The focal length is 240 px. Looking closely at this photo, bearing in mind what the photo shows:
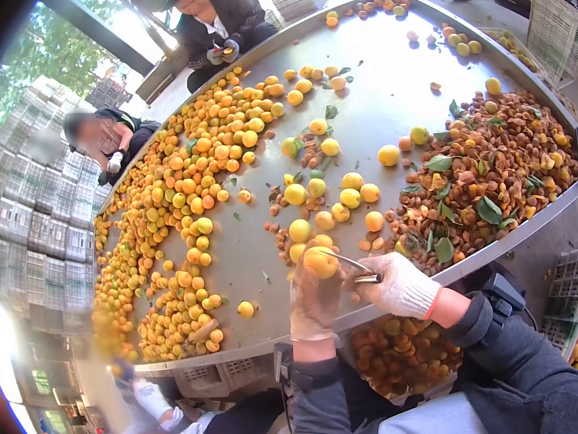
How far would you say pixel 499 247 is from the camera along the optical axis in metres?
0.29

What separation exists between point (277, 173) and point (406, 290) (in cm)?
46.2

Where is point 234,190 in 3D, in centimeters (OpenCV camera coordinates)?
(-16.1, -7.7, 68.8)

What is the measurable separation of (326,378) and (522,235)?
1.411 ft

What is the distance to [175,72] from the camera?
9.041 feet

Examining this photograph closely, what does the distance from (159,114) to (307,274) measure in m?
2.71

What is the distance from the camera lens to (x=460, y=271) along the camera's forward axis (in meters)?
0.31

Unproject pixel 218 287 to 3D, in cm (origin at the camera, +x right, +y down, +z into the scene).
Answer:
(-19.9, 19.1, 62.3)

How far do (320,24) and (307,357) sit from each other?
1121 millimetres

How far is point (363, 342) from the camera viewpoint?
21.87 inches

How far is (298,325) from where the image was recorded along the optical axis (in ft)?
1.03

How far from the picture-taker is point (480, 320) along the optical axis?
0.691 feet

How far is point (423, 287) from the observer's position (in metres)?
0.25

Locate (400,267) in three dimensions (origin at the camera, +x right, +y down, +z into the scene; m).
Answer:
(0.139, 0.063, 0.273)

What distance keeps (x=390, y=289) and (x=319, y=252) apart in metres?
0.10

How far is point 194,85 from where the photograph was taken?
101.6 cm

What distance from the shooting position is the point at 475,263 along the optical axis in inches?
11.91
